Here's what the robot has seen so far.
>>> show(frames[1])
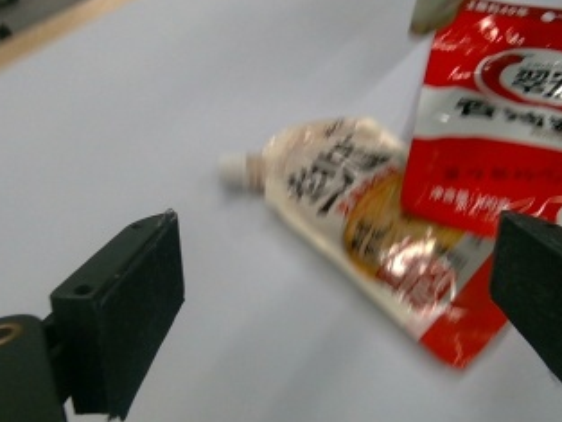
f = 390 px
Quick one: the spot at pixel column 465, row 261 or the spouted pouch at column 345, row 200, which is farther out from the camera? the spouted pouch at column 345, row 200
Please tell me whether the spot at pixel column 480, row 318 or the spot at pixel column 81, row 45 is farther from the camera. the spot at pixel column 81, row 45
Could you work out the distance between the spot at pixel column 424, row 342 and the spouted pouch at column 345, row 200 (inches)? approx. 3.1 inches
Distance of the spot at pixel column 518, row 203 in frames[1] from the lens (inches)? approx. 7.2 inches
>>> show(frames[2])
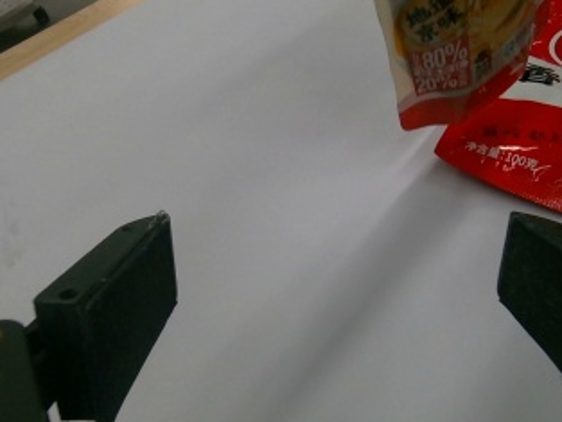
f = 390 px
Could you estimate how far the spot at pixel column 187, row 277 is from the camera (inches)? approx. 8.4 inches
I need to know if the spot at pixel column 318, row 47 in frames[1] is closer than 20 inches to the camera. yes
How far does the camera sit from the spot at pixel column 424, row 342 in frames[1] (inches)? approx. 6.6 inches
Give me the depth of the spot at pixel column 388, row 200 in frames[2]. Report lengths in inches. approx. 8.7 inches
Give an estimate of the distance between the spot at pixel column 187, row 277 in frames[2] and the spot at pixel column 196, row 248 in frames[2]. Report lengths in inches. approx. 0.7 inches
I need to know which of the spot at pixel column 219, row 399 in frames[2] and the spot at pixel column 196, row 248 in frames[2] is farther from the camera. the spot at pixel column 196, row 248 in frames[2]
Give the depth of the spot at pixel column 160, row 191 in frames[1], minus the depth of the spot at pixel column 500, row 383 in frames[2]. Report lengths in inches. 3.2 inches
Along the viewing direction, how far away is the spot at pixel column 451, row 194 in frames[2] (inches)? approx. 8.5 inches
